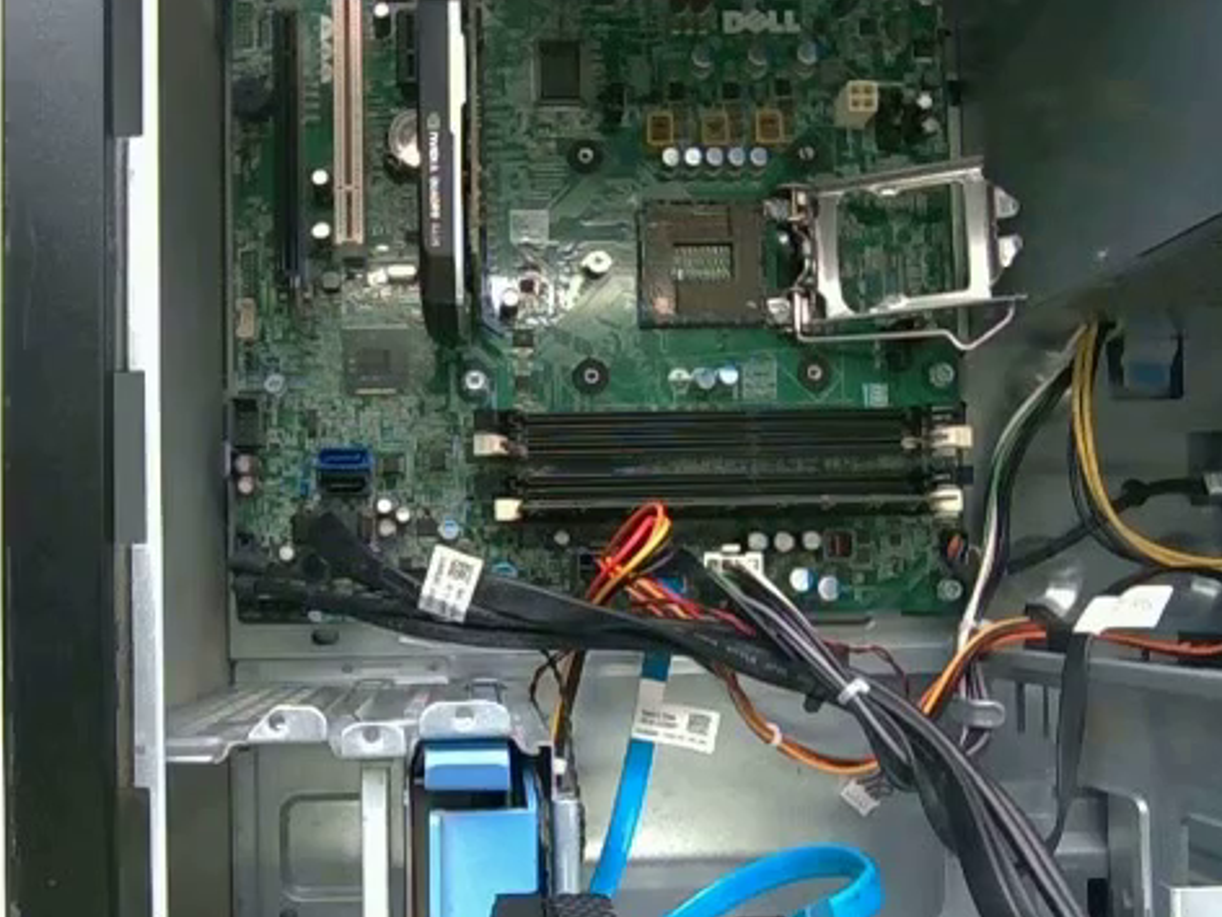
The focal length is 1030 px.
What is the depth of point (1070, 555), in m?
0.352
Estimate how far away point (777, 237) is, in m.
0.347
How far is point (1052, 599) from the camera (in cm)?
35.0
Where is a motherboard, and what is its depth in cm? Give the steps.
Location: (534, 141)
Edge pixels: (231, 265), (964, 265)
Apparent size = 964 − 231 = 733 px
Actual size ≈ 24.4 cm
Depth = focal length × actual size / apparent size = 1030 × 24.4 / 733 = 34.3 cm
